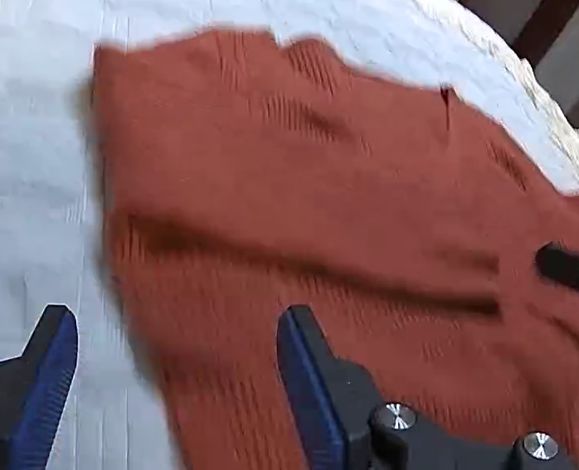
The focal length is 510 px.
From the viewpoint of this photo, the point at (195, 139) is 234 mm away.
The z-distance from the camera to the point at (420, 269) is 261 mm.
Checking the point at (313, 205) against the point at (491, 398), the one with less depth is the point at (491, 398).
The point at (354, 212) is at a depth of 263 mm.
The z-distance from the camera to the point at (125, 125) is 213 mm.
